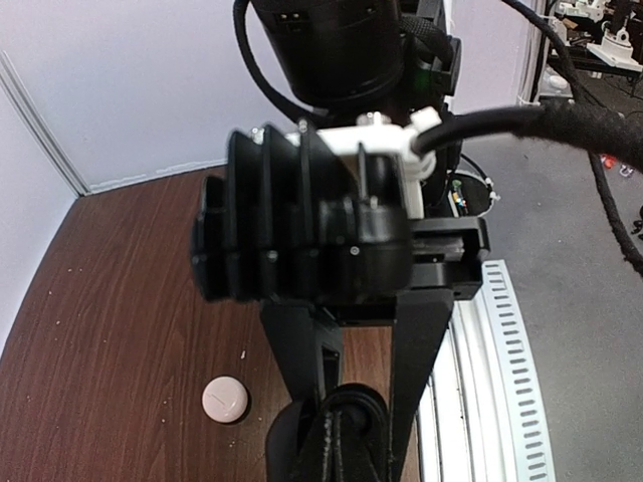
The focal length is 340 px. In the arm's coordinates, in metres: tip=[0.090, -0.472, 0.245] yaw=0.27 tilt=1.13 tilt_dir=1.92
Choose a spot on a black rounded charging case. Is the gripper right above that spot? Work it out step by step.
Black rounded charging case: pixel (286, 442)
Spot straight below the gripper: (375, 468)
Error right in the picture ≈ -0.014 m
Error up in the picture ≈ -0.005 m, ignoring height (the point only appears above the landing spot because of the viewpoint)
Picture right, in the arm's axes = (cos(yaw), sin(yaw)) = (cos(0.27), sin(0.27)) = (0.964, 0.267)
Picture up, in the arm's axes = (-sin(yaw), cos(yaw)) = (-0.267, 0.964)
Move = error right * picture right + error up * picture up = -0.014 * (0.964, 0.267) + (-0.005) * (-0.267, 0.964) = (-0.012, -0.009) m
Target = tip + move = (0.090, -0.472) + (-0.012, -0.009) = (0.078, -0.481) m
Length of the move = sqrt((-0.012)^2 + (-0.009)^2) = 0.015 m
Lined up (within 0.02 m)? 0.015 < 0.02, so yes
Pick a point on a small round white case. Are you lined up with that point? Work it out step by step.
Small round white case: pixel (226, 399)
Spot straight below the gripper: (375, 468)
Error right in the picture ≈ -0.144 m
Error up in the picture ≈ 0.065 m
Picture right, in the arm's axes = (cos(yaw), sin(yaw)) = (cos(0.27), sin(0.27)) = (0.964, 0.267)
Picture up, in the arm's axes = (-sin(yaw), cos(yaw)) = (-0.267, 0.964)
Move = error right * picture right + error up * picture up = -0.144 * (0.964, 0.267) + 0.065 * (-0.267, 0.964) = (-0.156, 0.024) m
Target = tip + move = (0.090, -0.472) + (-0.156, 0.024) = (-0.066, -0.448) m
Length of the move = sqrt((-0.156)^2 + 0.024^2) = 0.158 m
Lined up (within 0.02 m)? 0.158 >= 0.02, so no
